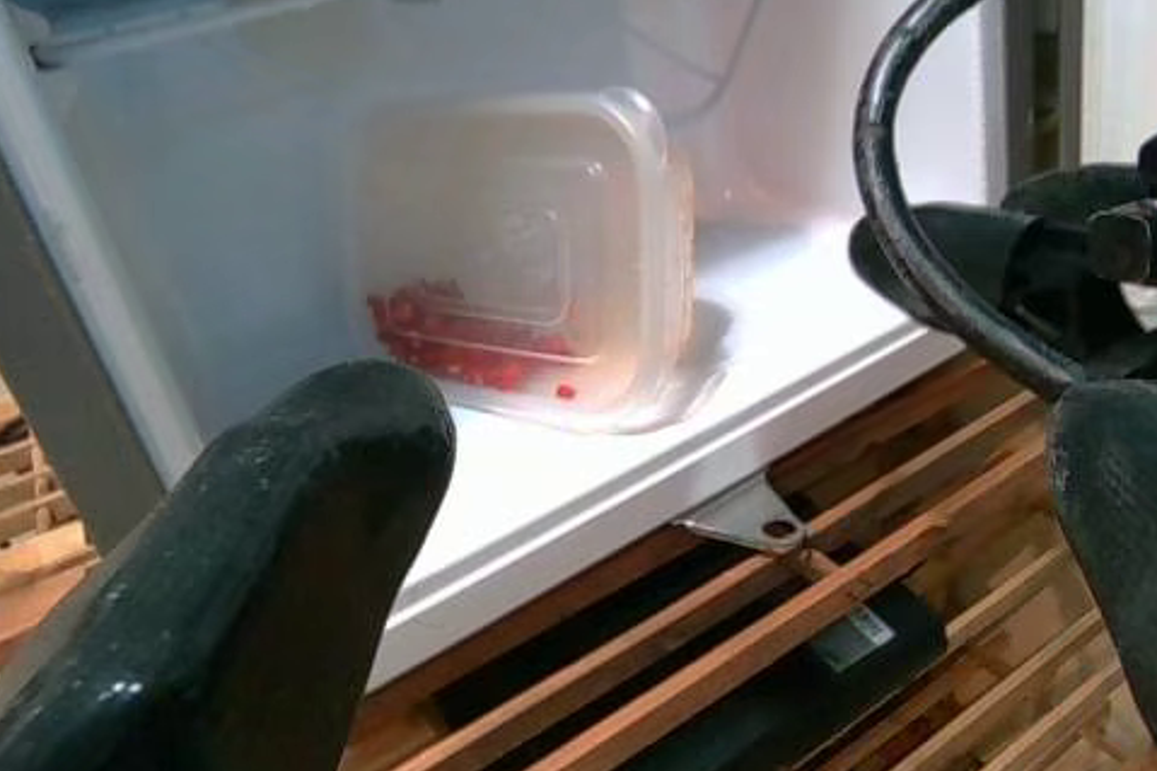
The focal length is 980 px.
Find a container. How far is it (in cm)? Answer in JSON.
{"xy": [525, 225], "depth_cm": 42.2}
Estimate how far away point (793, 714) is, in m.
0.49
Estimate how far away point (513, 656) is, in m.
0.38
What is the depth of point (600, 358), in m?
0.41
